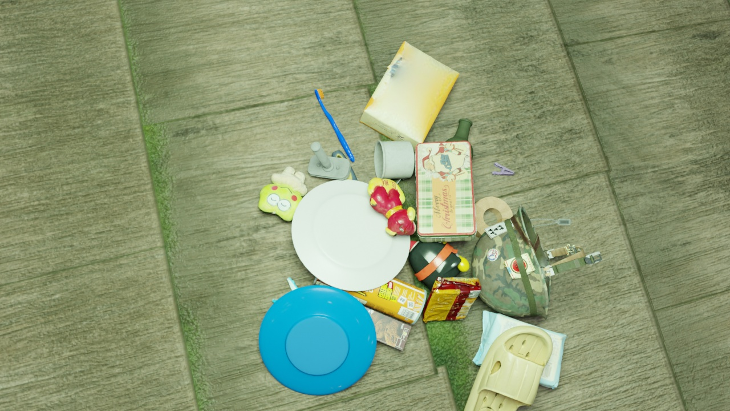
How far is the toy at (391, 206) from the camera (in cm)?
104.1
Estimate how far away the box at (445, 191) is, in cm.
104.6
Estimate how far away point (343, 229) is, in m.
1.030
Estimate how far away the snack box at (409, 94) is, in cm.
114.3
